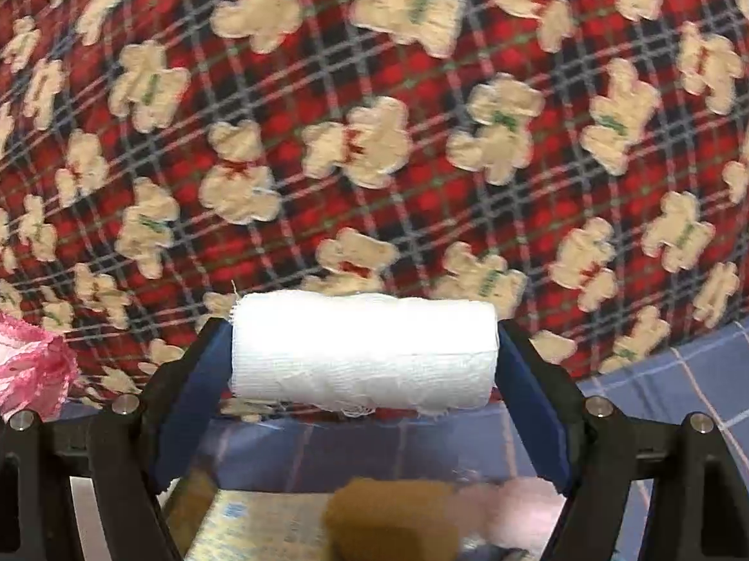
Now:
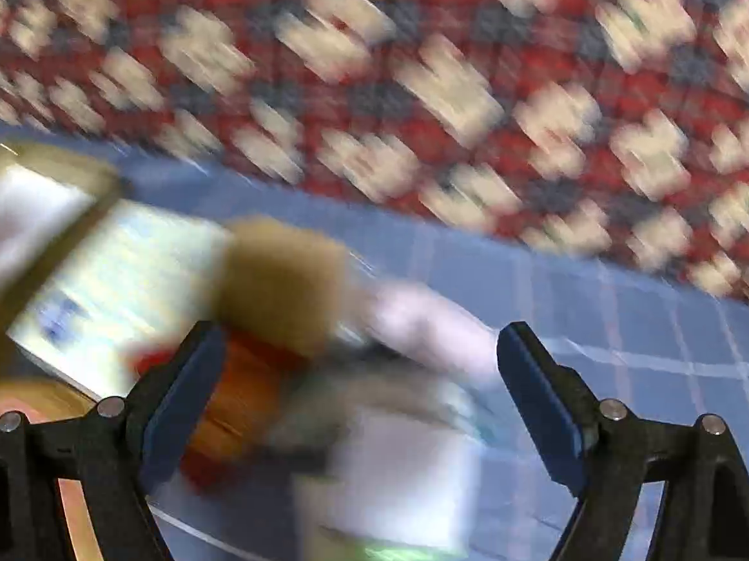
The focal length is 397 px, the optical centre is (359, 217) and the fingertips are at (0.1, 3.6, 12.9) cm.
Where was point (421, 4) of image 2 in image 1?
[411, 216]
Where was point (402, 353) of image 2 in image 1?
[522, 548]
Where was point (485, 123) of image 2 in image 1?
[515, 294]
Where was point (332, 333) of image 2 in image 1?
[456, 555]
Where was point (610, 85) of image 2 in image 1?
[615, 199]
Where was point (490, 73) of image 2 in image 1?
[500, 248]
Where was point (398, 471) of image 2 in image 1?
out of view
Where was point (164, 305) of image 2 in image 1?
out of view
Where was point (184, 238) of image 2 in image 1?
[286, 515]
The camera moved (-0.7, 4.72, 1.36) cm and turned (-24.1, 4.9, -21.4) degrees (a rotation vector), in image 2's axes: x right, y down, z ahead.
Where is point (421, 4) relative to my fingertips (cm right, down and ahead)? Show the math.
Match in image 1: (411, 216)
Lens distortion: too large to triangulate
Estimated depth ≈ 24.2 cm
Right of the camera ≈ 4.3 cm
Down from the camera ≈ -14.7 cm
From the fingertips = (right, down, depth) - fingertips = (4.3, -14.7, 24.2) - (0.1, 3.6, 12.9) = (4.2, -18.3, 11.3) cm
Is that point where the fingertips would close? no
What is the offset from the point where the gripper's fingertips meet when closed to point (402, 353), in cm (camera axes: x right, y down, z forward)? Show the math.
Match in image 1: (522, 548)
Lens distortion: too large to triangulate
Estimated depth ≈ 18.7 cm
Right of the camera ≈ 2.1 cm
Down from the camera ≈ 6.7 cm
From the fingertips = (right, down, depth) - fingertips = (2.1, 6.7, 18.7) - (0.1, 3.6, 12.9) = (2.0, 3.1, 5.8) cm
Is that point where the fingertips would close? no
